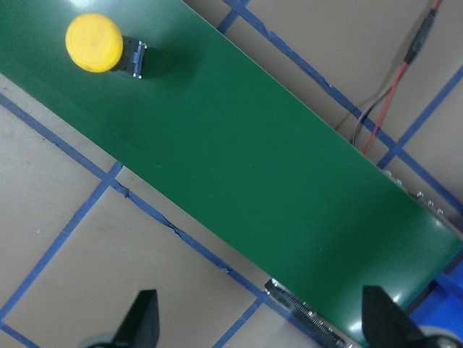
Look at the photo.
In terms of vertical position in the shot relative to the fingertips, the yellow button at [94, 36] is further up.
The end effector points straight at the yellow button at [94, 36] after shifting 119 mm left and 154 mm up.
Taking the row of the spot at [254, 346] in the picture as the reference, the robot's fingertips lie above it.
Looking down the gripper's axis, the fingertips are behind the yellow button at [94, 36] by 111 mm.
